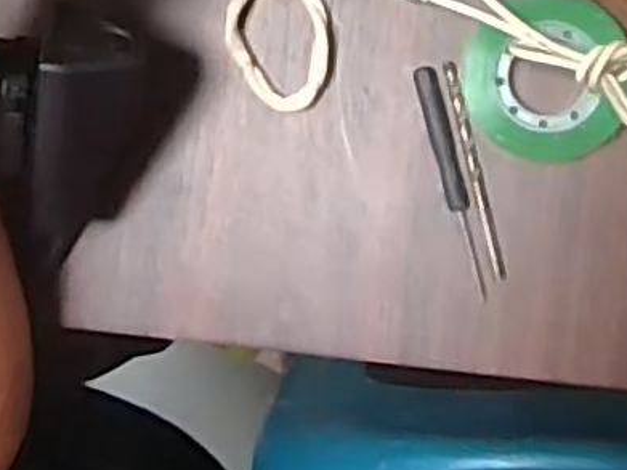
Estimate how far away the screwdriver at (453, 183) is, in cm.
31.4
